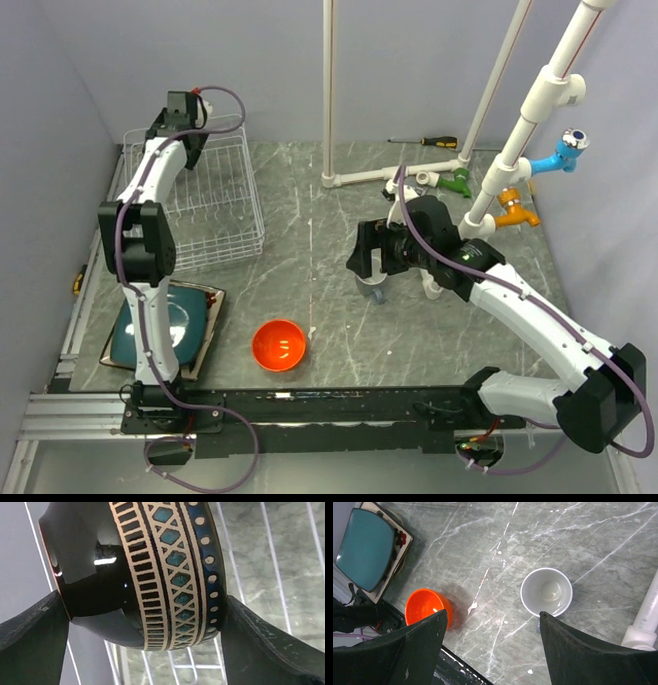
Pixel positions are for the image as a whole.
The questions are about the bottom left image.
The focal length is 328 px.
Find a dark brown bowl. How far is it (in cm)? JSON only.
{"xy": [144, 536], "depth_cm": 11.3}
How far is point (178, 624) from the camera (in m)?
0.124
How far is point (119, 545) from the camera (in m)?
0.114
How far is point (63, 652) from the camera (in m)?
0.125
